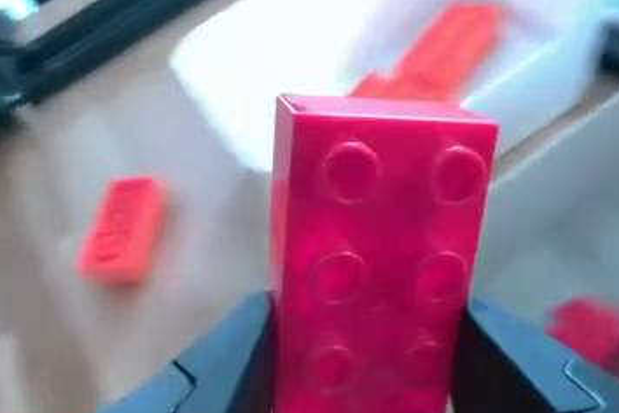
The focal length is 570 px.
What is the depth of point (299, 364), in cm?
9.2
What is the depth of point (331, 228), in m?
0.09
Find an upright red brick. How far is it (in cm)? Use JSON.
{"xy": [378, 275], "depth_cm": 9.0}
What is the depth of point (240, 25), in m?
0.33
